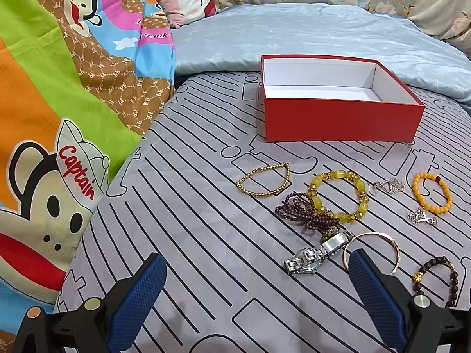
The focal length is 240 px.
**The red-edged white box near (336, 111) would linger in the frame longest under a pan in which direction, left or right?**
right

**Which side edge, left or right, could the red-edged white box near (336, 111) reach only after the longer sideways trip?**
left

